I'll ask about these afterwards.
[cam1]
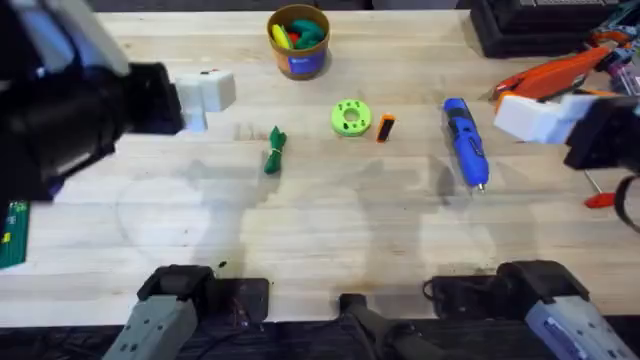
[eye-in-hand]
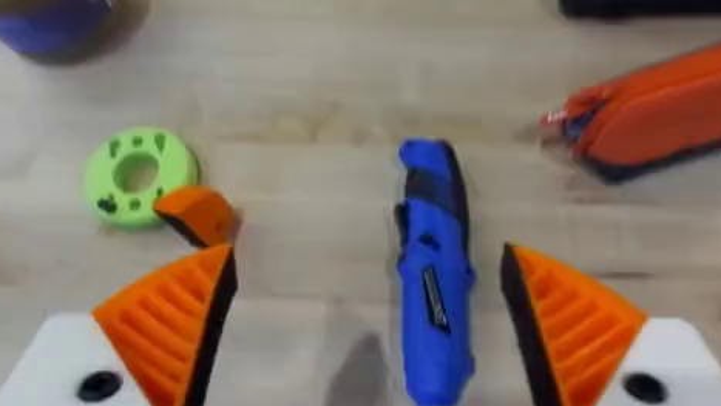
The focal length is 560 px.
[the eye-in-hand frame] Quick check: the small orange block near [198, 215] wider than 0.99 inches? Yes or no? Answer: Yes.
